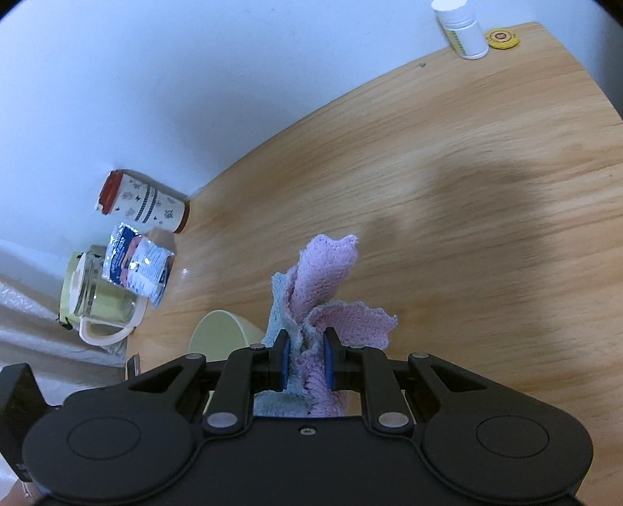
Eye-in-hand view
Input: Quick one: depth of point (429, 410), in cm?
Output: Roughly 6.7 centimeters from the viewpoint.
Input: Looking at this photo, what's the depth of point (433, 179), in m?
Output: The depth is 0.225 meters.
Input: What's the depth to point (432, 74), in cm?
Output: 24.1 centimeters or so.
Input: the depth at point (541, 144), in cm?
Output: Estimated at 15.9 centimeters.
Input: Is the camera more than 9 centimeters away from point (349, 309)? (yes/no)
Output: yes
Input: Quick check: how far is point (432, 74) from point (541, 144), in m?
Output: It comes to 0.145 meters.
